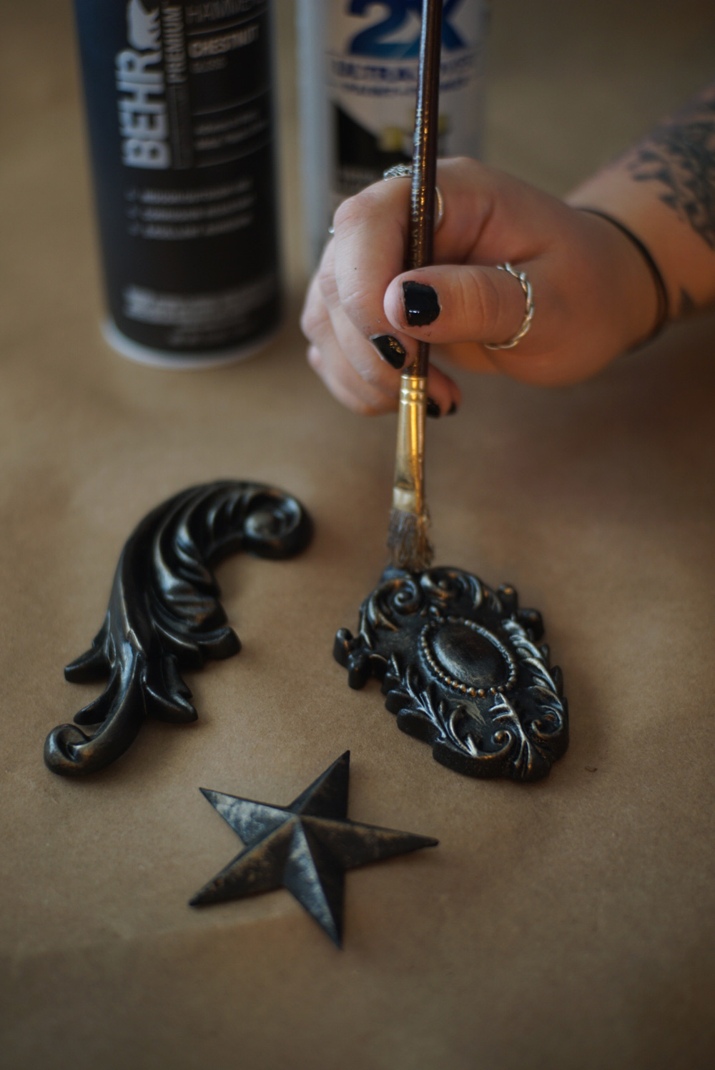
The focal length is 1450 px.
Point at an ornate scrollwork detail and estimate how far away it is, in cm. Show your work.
Pixel: (169, 613)
Endpoints: (62, 774), (255, 483)
Apparent size = sqrt((255 - 62)**2 + (774 - 483)**2) = 349 px
True size ~ 10.8 cm
Distance = focal length * true size / apparent size = 1450 * 10.8 / 349 = 44.9 cm
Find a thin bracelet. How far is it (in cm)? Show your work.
Pixel: (650, 267)
Endpoints: (598, 207), (667, 321)
Apparent size = sqrt((667 - 598)**2 + (321 - 207)**2) = 133 px
True size ~ 4.8 cm
Distance = focal length * true size / apparent size = 1450 * 4.8 / 133 = 52.3 cm
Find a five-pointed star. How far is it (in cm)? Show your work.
Pixel: (303, 847)
Endpoints: (194, 895), (436, 840)
Apparent size = sqrt((436 - 194)**2 + (895 - 840)**2) = 248 px
True size ~ 6.7 cm
Distance = focal length * true size / apparent size = 1450 * 6.7 / 248 = 39.2 cm
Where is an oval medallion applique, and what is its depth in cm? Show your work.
Pixel: (462, 671)
Endpoints: (372, 592), (559, 757)
Apparent size = sqrt((559 - 372)**2 + (757 - 592)**2) = 249 px
True size ~ 7.4 cm
Distance = focal length * true size / apparent size = 1450 * 7.4 / 249 = 43.1 cm
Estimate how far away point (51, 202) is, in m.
0.693
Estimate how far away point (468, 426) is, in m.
0.546
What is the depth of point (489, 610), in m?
0.449
